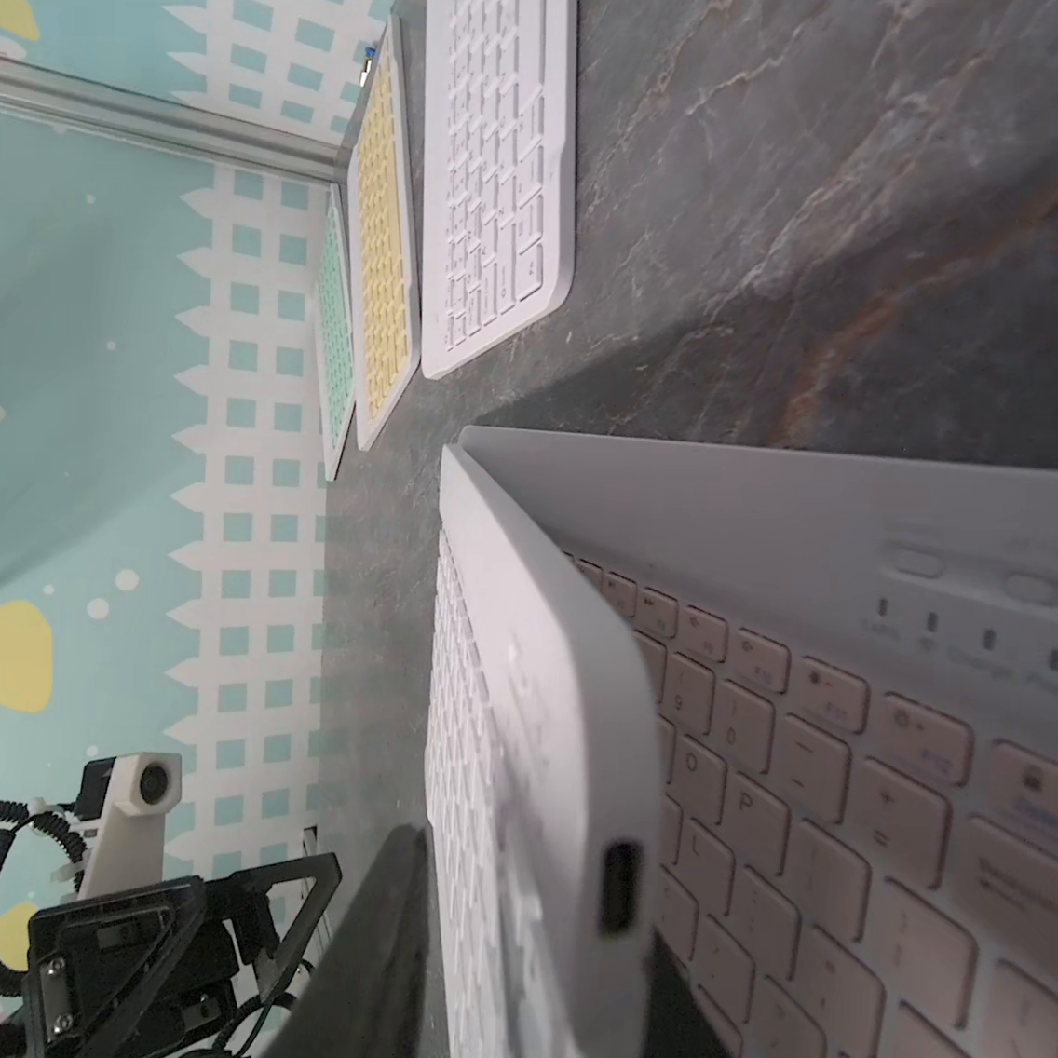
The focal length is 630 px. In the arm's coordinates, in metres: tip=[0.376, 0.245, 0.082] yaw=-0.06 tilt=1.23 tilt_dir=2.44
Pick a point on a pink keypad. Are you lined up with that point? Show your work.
Pink keypad: at (875, 798)
Where the gripper would land if lowered straight down: (814, 821)
Gap right in the picture: about 0.014 m
Gap up in the picture: about 0.007 m
Picture right, in the arm's axes = (cos(yaw), sin(yaw)) = (cos(-0.06), sin(-0.06)) = (0.998, -0.060)
Picture up, in the arm's axes = (-sin(yaw), cos(yaw)) = (0.060, 0.998)
Move = gap right * picture right + gap up * picture up = 0.014 * (0.998, -0.060) + 0.007 * (0.060, 0.998) = (0.014, 0.006) m
Goal = tip + move = (0.376, 0.245) + (0.014, 0.006) = (0.390, 0.251) m
Length of the move = sqrt(0.014^2 + 0.006^2) = 0.015 m
Lined up (within 0.02 m)? 0.015 < 0.02, so yes
